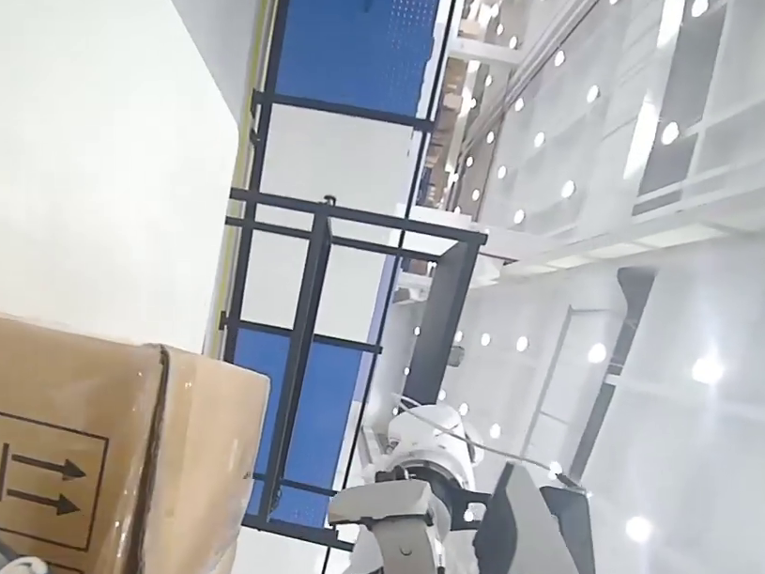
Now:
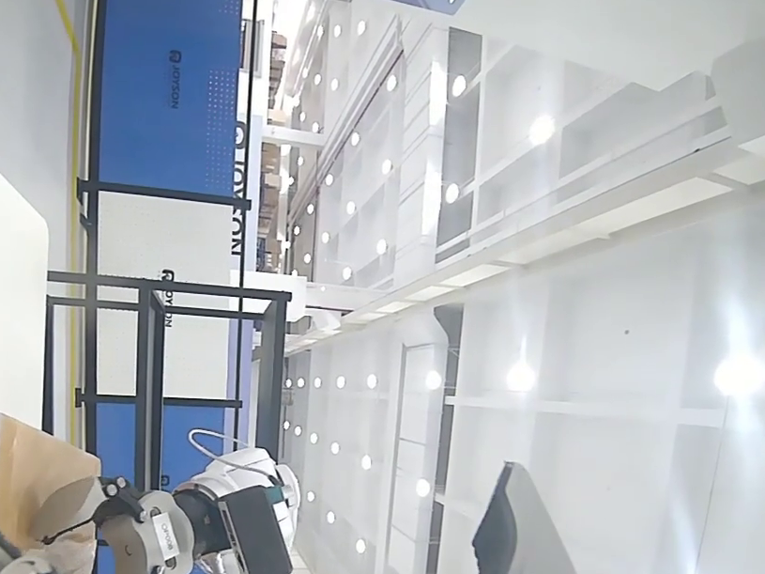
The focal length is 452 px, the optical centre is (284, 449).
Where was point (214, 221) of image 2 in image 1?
[387, 144]
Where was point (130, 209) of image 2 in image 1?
[302, 124]
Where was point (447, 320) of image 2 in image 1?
[631, 286]
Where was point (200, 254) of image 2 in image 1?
[364, 179]
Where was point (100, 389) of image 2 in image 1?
[244, 314]
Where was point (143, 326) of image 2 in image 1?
[312, 257]
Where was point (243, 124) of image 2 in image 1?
[438, 36]
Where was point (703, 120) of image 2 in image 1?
out of view
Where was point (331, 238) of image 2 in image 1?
[509, 173]
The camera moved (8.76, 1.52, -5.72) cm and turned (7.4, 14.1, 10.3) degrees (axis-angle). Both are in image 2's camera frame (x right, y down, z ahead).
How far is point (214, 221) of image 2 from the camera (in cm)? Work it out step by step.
In image 1: (387, 144)
Lens distortion: too large to triangulate
Estimated depth ≈ 298.7 cm
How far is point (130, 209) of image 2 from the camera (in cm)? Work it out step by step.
In image 1: (302, 124)
Lens distortion: too large to triangulate
Estimated depth ≈ 288.8 cm
